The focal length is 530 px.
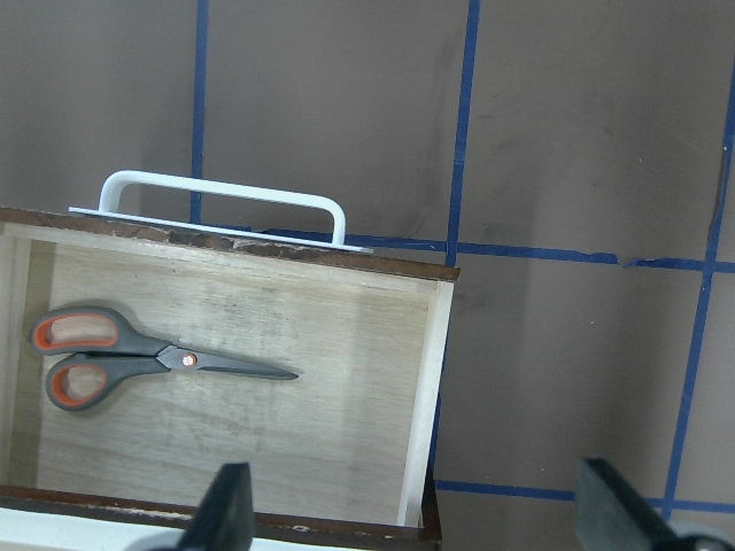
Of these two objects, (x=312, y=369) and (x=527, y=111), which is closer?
(x=312, y=369)

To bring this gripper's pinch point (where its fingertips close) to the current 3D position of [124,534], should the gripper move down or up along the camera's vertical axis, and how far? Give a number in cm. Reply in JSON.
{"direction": "down", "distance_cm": 9.6}

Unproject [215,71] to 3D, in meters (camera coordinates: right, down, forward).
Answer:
(-0.145, -0.183, 0.484)

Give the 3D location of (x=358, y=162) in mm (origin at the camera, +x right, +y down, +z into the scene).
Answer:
(-14, -101, 490)

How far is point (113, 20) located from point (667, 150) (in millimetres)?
517

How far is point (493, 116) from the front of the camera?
0.479 metres

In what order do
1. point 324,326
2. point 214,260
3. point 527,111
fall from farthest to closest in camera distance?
point 527,111
point 324,326
point 214,260

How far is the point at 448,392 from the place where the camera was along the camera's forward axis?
515 mm

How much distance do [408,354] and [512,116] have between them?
0.793 feet

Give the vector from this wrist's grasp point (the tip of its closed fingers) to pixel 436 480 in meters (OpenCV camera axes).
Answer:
(0.052, 0.147, 0.367)

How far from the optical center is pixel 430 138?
0.484m

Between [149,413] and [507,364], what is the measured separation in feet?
1.036

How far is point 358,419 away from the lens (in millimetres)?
389

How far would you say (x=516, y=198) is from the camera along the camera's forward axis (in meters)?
0.488

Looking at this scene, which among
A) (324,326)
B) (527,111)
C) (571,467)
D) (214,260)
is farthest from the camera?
(571,467)

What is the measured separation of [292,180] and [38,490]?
0.307 m

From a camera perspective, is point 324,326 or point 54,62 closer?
point 324,326

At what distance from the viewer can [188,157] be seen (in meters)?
0.496

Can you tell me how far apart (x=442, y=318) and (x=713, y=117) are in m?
0.334

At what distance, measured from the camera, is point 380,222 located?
0.496m

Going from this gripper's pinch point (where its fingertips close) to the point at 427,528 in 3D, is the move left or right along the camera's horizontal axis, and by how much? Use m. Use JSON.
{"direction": "right", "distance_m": 0.022}

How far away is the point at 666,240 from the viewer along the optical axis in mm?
487

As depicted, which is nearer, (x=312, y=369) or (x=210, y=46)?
(x=312, y=369)

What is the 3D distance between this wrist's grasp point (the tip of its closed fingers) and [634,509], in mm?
64

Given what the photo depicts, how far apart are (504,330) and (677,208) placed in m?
0.191

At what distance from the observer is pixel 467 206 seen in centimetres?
49.1

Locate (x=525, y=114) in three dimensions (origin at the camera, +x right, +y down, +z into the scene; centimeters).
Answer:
(13.6, -14.2, 47.8)
